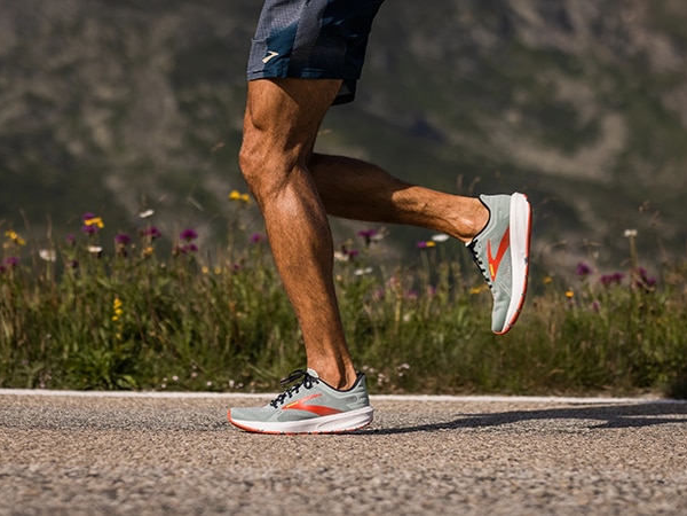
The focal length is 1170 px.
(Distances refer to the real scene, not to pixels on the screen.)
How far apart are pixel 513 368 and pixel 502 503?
130 inches

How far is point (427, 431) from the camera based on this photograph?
143 inches

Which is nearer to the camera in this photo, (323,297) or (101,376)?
(323,297)

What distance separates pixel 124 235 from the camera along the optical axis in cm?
646

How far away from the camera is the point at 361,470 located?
263 centimetres

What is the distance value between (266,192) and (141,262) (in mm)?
2739

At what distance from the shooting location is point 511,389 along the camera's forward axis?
5.42 m

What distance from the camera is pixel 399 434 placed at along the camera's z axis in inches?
140

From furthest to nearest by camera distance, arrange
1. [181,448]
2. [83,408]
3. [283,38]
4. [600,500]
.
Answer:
1. [83,408]
2. [283,38]
3. [181,448]
4. [600,500]

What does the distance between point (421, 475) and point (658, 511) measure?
54cm

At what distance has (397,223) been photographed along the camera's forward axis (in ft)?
13.7

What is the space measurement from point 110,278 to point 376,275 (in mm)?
1429

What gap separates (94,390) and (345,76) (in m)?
2.31

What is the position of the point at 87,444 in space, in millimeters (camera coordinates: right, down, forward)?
(-673, 489, 3068)

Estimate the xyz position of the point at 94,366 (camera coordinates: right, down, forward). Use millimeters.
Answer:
(-1155, 502, 5417)

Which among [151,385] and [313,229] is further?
[151,385]

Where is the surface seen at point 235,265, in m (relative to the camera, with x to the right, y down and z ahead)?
(-0.59, 0.04, 6.33)

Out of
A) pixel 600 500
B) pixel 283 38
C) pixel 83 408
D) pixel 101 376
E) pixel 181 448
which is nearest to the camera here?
pixel 600 500

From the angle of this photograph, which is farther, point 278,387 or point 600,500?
point 278,387

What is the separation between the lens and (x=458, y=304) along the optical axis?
6332mm

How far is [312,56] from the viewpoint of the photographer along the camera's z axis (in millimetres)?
3639

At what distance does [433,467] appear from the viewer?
2.72m

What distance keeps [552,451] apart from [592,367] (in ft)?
8.54
